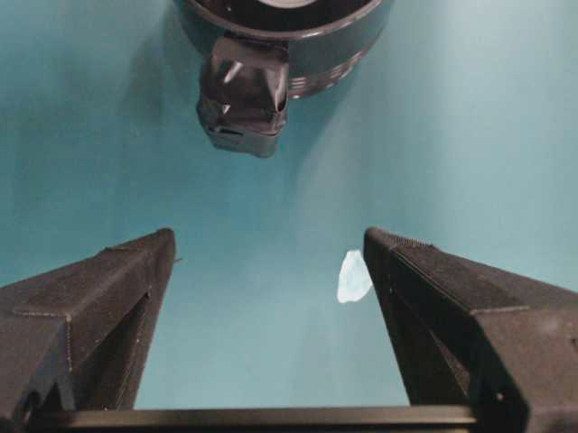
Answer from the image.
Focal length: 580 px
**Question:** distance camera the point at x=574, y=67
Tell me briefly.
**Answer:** Looks like 0.205 m.

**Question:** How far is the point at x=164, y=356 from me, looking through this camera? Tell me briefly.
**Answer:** Estimated at 0.200 m.

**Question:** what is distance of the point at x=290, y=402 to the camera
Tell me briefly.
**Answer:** The camera is 0.198 m from the point at x=290, y=402.

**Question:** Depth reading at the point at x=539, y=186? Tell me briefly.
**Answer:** About 0.202 m from the camera.

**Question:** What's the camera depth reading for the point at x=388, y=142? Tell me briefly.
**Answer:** The depth is 0.204 m.

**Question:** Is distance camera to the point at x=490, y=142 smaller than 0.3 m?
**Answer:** yes

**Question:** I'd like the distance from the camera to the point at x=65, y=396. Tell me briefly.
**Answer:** 0.094 m from the camera.

